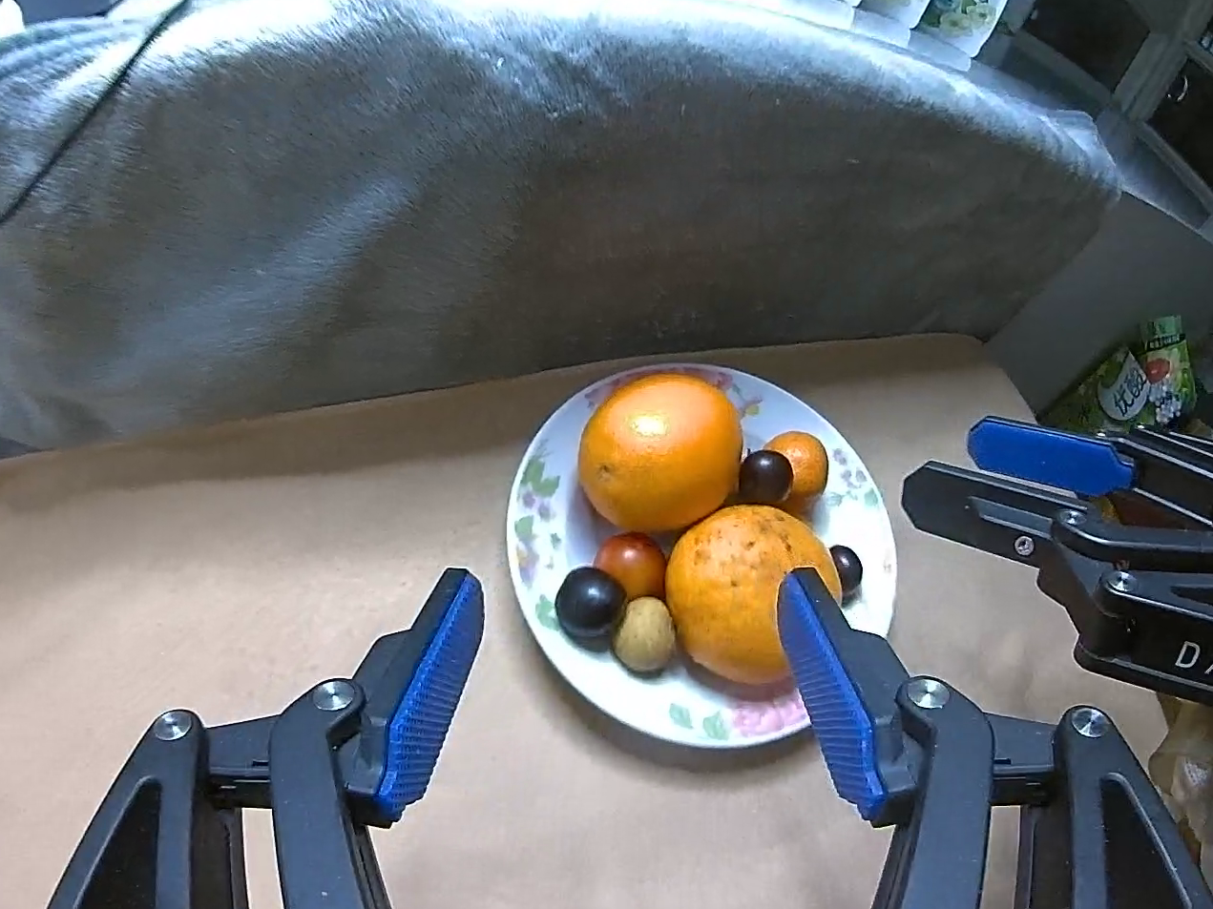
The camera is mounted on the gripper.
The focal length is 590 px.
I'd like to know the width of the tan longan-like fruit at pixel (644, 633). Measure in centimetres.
I'd put it at 2.4 centimetres.
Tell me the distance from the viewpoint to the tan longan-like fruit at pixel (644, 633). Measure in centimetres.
The depth is 21.1 centimetres.
